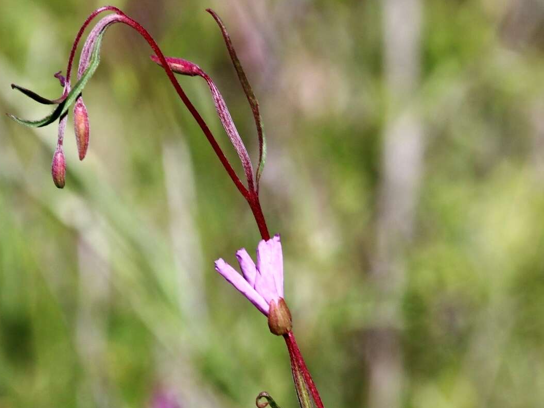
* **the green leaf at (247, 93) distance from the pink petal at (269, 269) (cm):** 2.9
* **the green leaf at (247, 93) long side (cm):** 3.0
